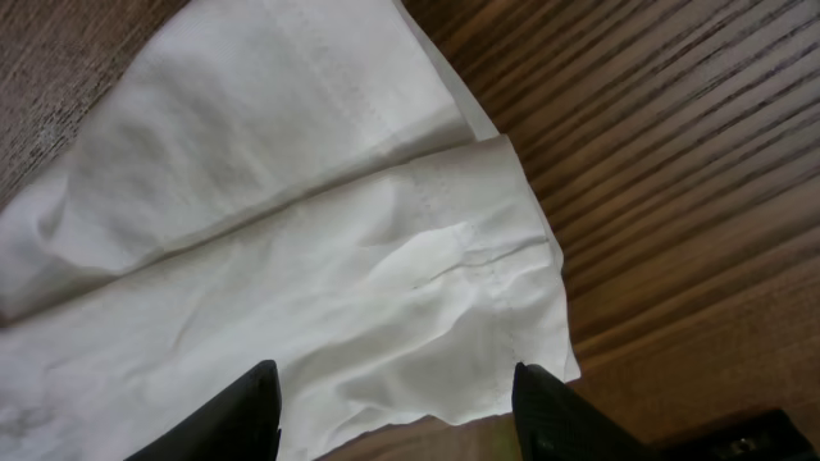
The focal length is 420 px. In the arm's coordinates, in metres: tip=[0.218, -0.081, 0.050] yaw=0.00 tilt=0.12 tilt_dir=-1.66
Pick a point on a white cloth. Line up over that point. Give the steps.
White cloth: pixel (382, 286)
Where the gripper would land: (408, 247)
Gap right in the picture ≈ -0.009 m
Gap up in the picture ≈ -0.018 m
Picture right, in the arm's axes = (cos(yaw), sin(yaw)) = (cos(0.00), sin(0.00)) = (1.000, 0.000)
Picture up, in the arm's axes = (-sin(yaw), cos(yaw)) = (0.000, 1.000)
Move = gap right * picture right + gap up * picture up = -0.009 * (1.000, 0.000) + (-0.018) * (0.000, 1.000) = (-0.009, -0.018) m
New position = tip + move = (0.218, -0.081) + (-0.009, -0.018) = (0.209, -0.099) m
Length of the move = sqrt((-0.009)^2 + (-0.018)^2) = 0.02012 m
Lined up before the move (within 0.02 m)? 0.02012 >= 0.02, so no
